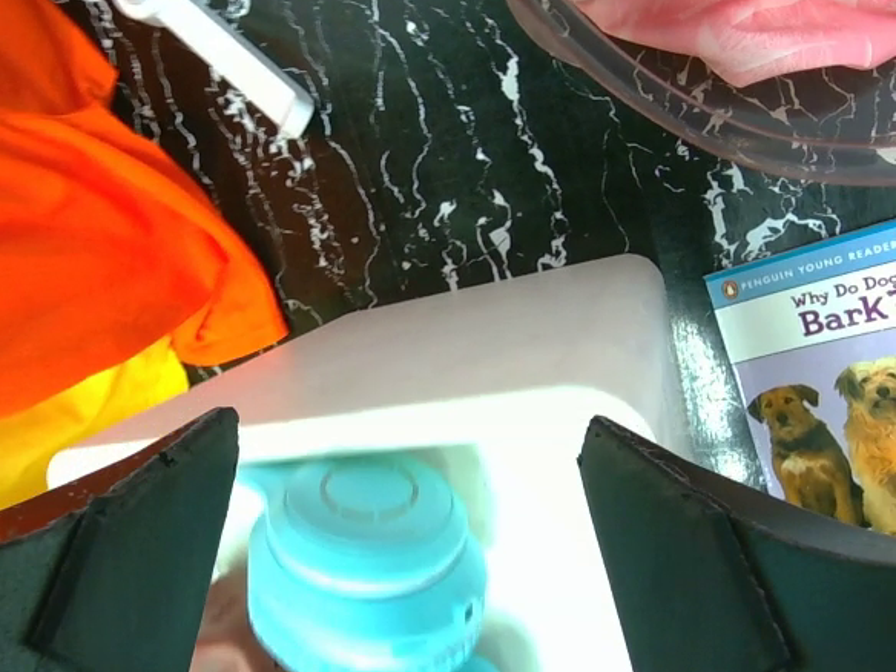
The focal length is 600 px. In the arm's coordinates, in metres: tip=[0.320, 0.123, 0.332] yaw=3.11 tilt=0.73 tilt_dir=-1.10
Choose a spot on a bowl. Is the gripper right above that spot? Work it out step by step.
Bowl: pixel (812, 126)
Going straight down, the gripper lands at: (491, 356)
Offset right in the image ≈ 0.129 m
Offset up in the image ≈ 0.097 m
Image right, in the arm's axes = (cos(yaw), sin(yaw)) = (cos(3.11), sin(3.11)) = (-1.000, 0.032)
Image up, in the arm's axes = (-sin(yaw), cos(yaw)) = (-0.032, -1.000)
Move = offset right × image right + offset up × image up = 0.129 × (-1.000, 0.032) + 0.097 × (-0.032, -1.000) = (-0.132, -0.093) m
New position = tip + move = (0.320, 0.123) + (-0.132, -0.093) = (0.188, 0.030) m
Distance to move = √((-0.132)² + (-0.093)²) = 0.161 m
Lined up (within 0.02 m)? 0.161 ≥ 0.02, so no
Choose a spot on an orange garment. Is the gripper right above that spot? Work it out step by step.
Orange garment: pixel (69, 249)
Going straight down, the gripper lands at: (491, 356)
Offset right in the image ≈ -0.354 m
Offset up in the image ≈ 0.024 m
Image right, in the arm's axes = (cos(yaw), sin(yaw)) = (cos(3.11), sin(3.11)) = (-1.000, 0.032)
Image up, in the arm's axes = (-sin(yaw), cos(yaw)) = (-0.032, -1.000)
Move = offset right × image right + offset up × image up = -0.354 × (-1.000, 0.032) + 0.024 × (-0.032, -1.000) = (0.353, -0.035) m
New position = tip + move = (0.320, 0.123) + (0.353, -0.035) = (0.673, 0.088) m
Distance to move = √(0.353² + (-0.035)²) = 0.355 m
Lined up (within 0.02 m)? 0.355 ≥ 0.02, so no
